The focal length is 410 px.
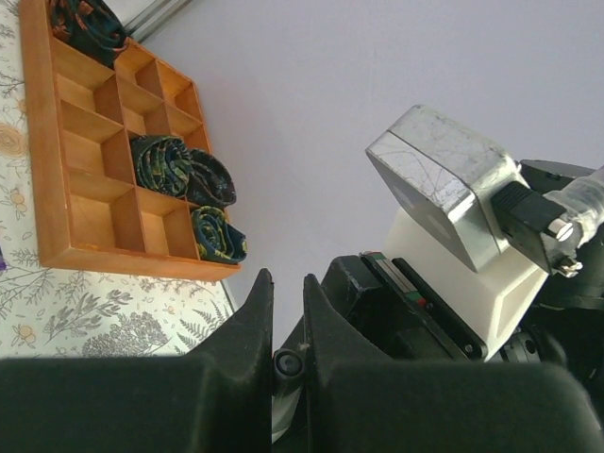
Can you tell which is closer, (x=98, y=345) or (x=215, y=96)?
(x=98, y=345)

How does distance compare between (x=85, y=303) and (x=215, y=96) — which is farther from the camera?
(x=215, y=96)

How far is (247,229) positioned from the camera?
0.680 m

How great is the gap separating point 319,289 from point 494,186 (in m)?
0.058

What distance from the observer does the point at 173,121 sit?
0.636 metres

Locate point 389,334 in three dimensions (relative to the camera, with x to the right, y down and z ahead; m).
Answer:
(0.031, 0.039, 0.146)

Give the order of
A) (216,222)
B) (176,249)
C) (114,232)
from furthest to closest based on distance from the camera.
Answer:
(216,222) > (176,249) > (114,232)

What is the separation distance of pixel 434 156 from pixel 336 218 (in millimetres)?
507

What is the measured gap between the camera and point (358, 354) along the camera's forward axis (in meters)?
0.080

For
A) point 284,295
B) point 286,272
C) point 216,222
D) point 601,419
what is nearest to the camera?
point 284,295

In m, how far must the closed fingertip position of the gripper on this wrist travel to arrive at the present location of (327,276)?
0.018

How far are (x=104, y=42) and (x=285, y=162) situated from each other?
293 mm

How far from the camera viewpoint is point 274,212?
2.173 feet

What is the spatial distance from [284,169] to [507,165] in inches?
21.83

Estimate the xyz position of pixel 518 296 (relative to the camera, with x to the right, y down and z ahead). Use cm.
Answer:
(6.9, 2.2, 12.8)

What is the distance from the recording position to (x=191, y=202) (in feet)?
1.786

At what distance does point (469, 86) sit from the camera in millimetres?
546

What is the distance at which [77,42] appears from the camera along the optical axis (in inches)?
18.55

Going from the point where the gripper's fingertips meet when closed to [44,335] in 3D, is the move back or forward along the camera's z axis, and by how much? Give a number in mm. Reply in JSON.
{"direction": "forward", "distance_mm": 209}

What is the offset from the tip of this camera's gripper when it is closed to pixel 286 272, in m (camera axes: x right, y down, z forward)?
(-0.022, 0.054, 0.511)

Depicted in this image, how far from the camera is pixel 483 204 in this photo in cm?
10.9

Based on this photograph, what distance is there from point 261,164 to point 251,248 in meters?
0.140

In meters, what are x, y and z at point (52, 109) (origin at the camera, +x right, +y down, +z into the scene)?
(-0.256, -0.121, 0.412)

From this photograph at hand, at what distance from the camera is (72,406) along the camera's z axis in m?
0.031

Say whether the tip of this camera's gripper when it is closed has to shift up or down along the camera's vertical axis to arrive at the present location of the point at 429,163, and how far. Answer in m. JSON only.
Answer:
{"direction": "up", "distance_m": 0.039}

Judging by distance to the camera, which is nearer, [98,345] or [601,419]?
[601,419]
